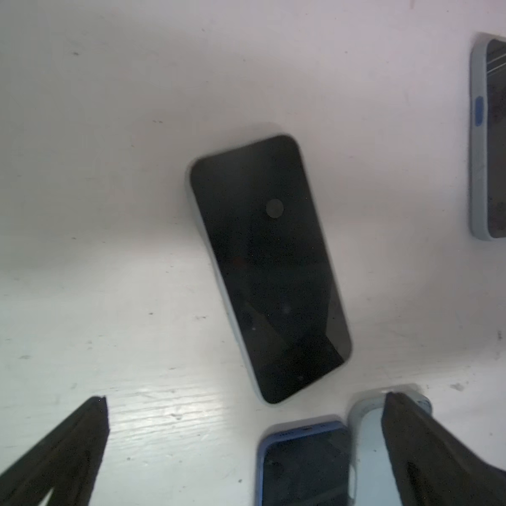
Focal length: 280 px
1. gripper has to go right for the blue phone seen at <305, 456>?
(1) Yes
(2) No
1
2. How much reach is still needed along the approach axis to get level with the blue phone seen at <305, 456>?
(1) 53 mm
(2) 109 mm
1
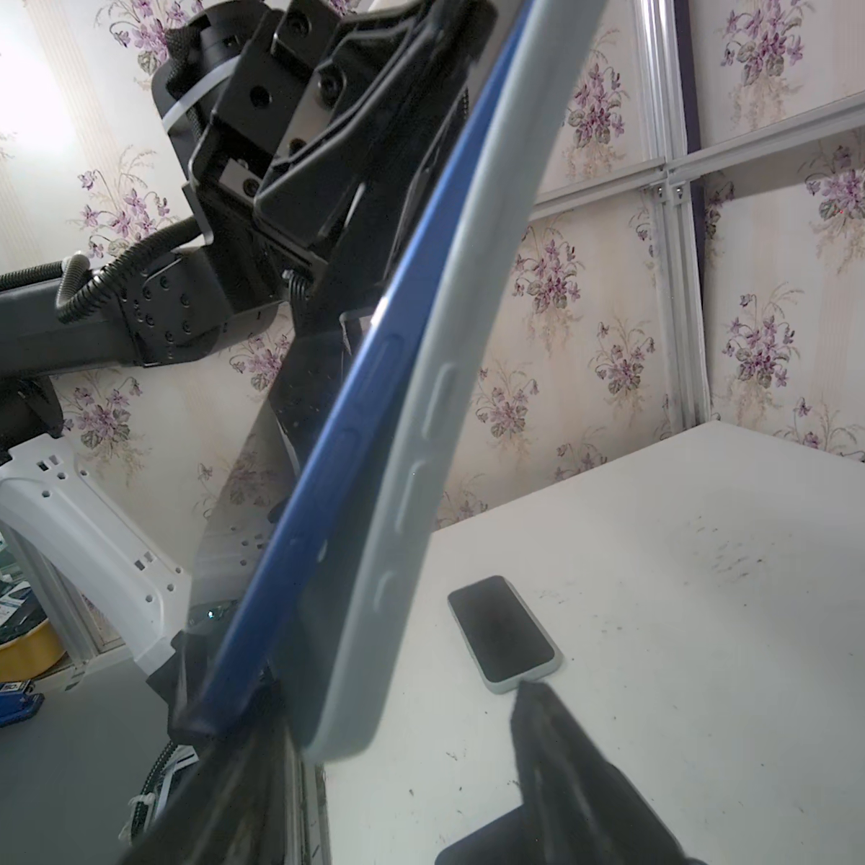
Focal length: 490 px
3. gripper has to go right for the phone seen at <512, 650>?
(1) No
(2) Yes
2
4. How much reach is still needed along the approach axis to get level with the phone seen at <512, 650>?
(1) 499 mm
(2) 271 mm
2
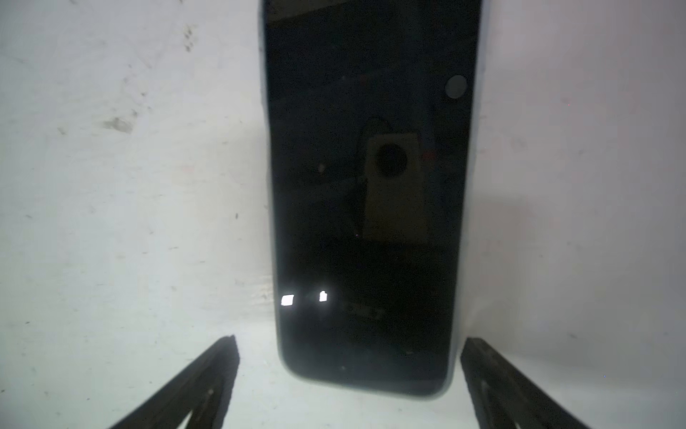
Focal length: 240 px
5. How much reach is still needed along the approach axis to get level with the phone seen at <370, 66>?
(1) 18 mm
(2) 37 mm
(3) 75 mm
2
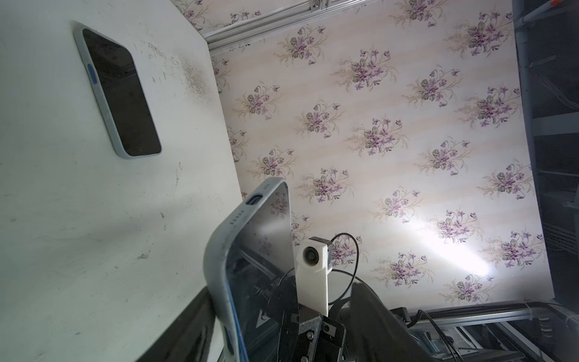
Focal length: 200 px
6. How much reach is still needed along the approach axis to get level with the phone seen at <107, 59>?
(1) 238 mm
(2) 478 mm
1
